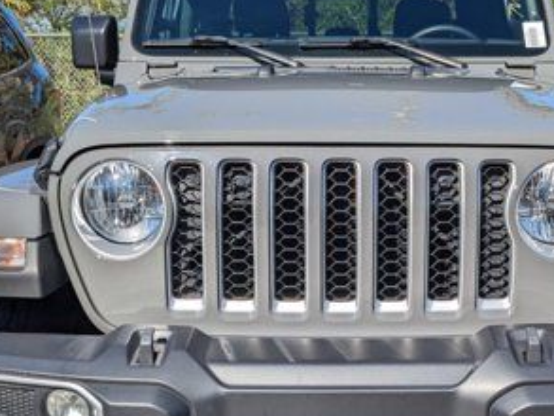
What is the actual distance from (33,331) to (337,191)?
3.10ft

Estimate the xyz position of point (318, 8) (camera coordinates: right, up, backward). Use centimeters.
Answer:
(17, 78, -392)

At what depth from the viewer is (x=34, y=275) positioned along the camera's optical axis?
2579 mm

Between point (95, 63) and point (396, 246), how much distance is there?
190 cm

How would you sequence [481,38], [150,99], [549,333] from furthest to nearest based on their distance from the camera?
[481,38] > [150,99] > [549,333]

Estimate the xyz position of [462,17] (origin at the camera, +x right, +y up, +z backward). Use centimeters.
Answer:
(73, 75, -390)

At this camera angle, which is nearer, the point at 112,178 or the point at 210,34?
the point at 112,178

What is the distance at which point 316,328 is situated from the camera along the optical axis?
2.56 m

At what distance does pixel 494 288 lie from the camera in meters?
2.57

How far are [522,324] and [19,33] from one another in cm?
537

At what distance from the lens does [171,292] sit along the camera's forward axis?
2599 millimetres

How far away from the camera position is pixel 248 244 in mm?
2562

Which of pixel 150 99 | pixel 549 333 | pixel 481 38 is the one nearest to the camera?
pixel 549 333

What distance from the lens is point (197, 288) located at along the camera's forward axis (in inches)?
103

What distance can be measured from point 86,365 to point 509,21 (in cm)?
231

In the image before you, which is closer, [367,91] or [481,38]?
[367,91]

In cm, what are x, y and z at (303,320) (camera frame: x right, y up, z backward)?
(7, -29, -256)

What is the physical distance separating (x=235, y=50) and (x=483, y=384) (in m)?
1.84

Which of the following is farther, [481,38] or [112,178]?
[481,38]

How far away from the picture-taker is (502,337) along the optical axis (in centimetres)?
241

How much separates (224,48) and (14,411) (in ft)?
5.60

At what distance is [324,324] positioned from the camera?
2.56 metres

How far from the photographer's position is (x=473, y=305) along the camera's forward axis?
2541mm
